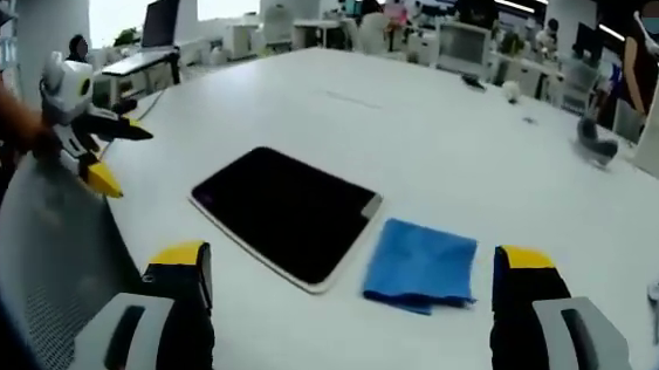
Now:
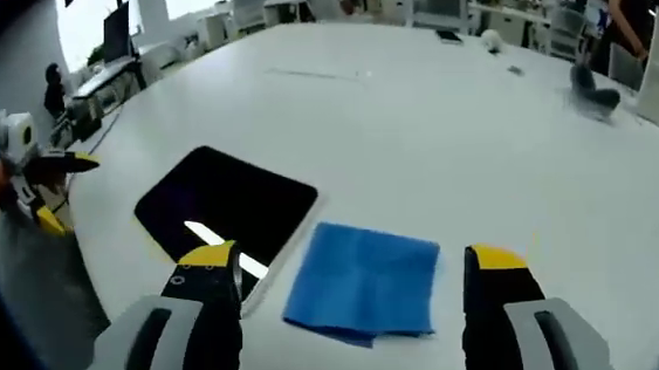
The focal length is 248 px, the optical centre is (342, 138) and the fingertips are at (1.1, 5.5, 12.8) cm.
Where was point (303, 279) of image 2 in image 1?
[378, 258]
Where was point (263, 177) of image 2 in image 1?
[329, 180]
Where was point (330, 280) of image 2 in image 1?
[399, 260]
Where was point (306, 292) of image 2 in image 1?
[380, 267]
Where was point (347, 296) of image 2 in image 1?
[412, 272]
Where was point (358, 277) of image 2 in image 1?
[420, 259]
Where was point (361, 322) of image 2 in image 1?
[423, 290]
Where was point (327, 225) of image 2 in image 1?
[395, 220]
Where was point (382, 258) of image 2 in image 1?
[436, 247]
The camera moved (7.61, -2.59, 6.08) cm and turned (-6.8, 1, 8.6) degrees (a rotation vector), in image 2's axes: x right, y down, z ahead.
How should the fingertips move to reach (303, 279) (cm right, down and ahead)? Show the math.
Match in image 1: (378, 258)
Lens distortion: too large to triangulate
Estimated depth ~ 17.2 cm
Right of the camera ~ -3.1 cm
Down from the camera ~ 11.2 cm
Offset = (right, down, depth) - fingertips = (-3.1, 11.2, 17.2) - (1.1, 5.5, 12.8) = (-4.2, 5.7, 4.4) cm
If I closed now, would that point be between the fingertips? no
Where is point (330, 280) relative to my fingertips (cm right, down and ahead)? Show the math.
Match in image 1: (399, 260)
Lens distortion: too large to triangulate
Estimated depth ~ 16.8 cm
Right of the camera ~ -0.9 cm
Down from the camera ~ 10.9 cm
Offset = (right, down, depth) - fingertips = (-0.9, 10.9, 16.8) - (1.1, 5.5, 12.8) = (-2.0, 5.4, 4.0) cm
If I closed now, would that point be between the fingertips? no
